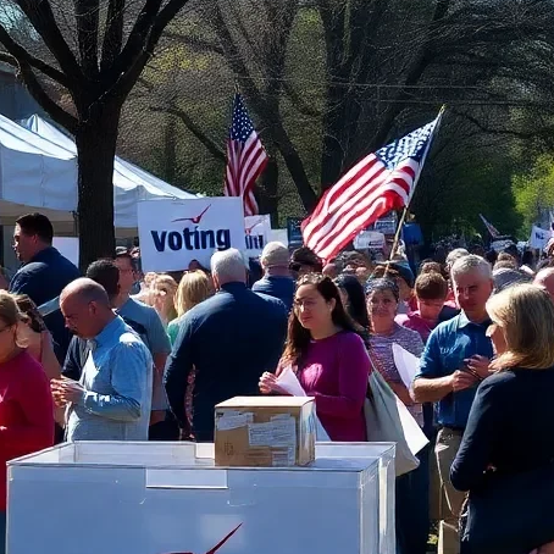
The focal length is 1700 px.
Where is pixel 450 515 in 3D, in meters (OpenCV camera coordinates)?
(1.04, 1.43, 10.08)

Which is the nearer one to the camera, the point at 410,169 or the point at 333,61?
the point at 410,169

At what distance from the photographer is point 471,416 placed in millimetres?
5672

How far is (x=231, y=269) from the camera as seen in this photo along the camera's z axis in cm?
990

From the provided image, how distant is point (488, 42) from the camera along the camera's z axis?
40043 mm

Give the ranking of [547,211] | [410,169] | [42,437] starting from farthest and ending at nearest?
[547,211] > [410,169] > [42,437]

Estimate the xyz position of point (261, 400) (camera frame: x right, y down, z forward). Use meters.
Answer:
(-0.05, 0.40, 5.47)

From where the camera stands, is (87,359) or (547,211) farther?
(547,211)

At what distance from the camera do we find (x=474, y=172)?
59.4 meters

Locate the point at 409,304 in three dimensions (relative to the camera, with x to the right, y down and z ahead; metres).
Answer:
(1.09, 0.23, 13.96)

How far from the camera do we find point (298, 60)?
1527 inches

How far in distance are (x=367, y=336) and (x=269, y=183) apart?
29.8 meters

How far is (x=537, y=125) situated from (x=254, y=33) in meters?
10.2

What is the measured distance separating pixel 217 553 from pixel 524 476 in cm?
111

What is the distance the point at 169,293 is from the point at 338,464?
7606 millimetres

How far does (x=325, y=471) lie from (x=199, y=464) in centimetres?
81

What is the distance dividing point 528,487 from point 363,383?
9.97 ft

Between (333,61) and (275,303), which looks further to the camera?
(333,61)

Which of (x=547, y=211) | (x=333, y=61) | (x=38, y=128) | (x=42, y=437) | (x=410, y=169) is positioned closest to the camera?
(x=42, y=437)

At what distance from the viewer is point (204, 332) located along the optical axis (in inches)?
370

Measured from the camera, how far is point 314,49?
130 feet

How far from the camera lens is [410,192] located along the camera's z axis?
14755 mm

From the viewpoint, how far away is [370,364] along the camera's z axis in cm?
870
